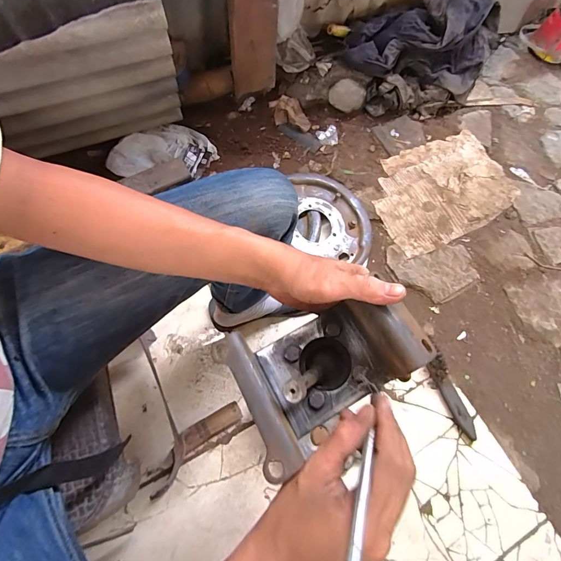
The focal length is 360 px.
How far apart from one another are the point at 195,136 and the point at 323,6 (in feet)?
1.734

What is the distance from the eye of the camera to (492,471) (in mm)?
749

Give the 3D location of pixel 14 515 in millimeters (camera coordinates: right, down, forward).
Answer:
(-240, 208, 363)

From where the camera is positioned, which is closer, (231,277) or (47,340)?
(231,277)

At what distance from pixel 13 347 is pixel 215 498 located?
19.81 inches

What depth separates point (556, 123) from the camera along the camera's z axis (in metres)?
1.090

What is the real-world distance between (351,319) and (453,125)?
1014 millimetres

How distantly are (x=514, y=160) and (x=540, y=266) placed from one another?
0.353 meters

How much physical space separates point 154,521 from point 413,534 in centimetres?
46.6

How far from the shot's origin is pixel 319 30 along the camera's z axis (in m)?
1.017

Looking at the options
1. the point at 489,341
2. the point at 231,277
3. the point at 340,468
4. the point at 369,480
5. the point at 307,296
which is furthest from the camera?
the point at 489,341

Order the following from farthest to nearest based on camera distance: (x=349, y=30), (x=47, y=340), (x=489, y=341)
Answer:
(x=349, y=30), (x=489, y=341), (x=47, y=340)

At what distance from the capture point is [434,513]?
0.724m

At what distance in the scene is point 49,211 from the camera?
0.977ft

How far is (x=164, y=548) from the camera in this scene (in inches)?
27.47

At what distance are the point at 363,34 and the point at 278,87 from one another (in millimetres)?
281

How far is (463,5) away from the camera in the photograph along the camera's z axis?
92.0cm

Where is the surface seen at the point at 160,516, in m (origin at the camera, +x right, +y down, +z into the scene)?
(-0.212, 0.414, 0.709)

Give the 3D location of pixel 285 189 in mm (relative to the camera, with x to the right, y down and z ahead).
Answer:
(7, -108, 404)

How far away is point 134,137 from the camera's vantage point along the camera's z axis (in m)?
0.908

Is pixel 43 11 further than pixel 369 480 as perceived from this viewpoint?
Yes

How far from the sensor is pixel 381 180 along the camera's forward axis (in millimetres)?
976

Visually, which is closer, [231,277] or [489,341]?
[231,277]
